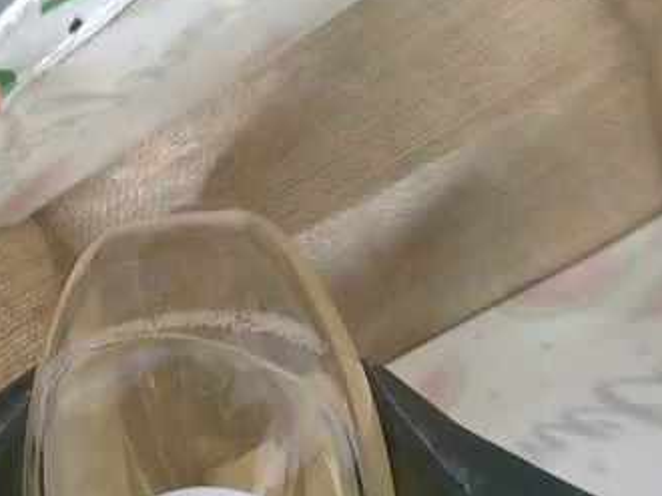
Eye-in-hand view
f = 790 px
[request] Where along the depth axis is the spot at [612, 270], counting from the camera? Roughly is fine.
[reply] 25 centimeters
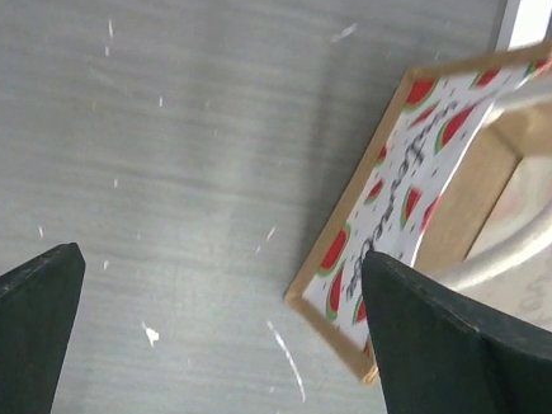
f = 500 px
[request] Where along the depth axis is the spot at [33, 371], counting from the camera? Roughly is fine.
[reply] 11 centimeters
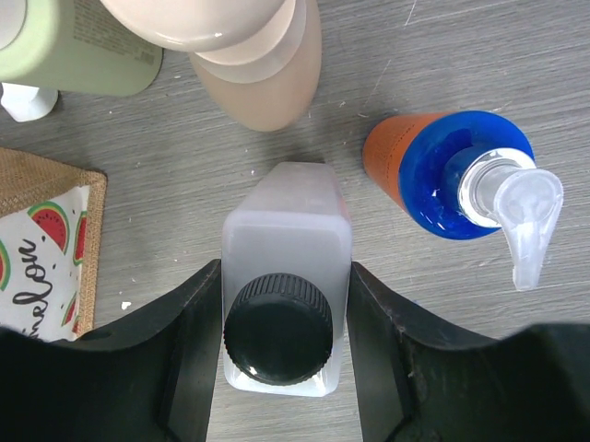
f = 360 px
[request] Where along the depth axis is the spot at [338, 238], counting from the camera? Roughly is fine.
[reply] 12 centimeters
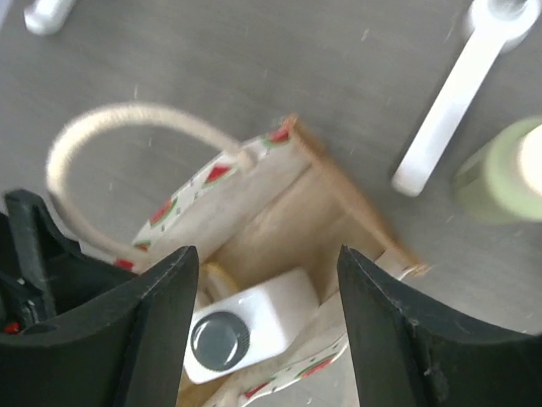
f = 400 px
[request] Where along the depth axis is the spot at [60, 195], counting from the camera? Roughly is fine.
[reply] 21 centimeters
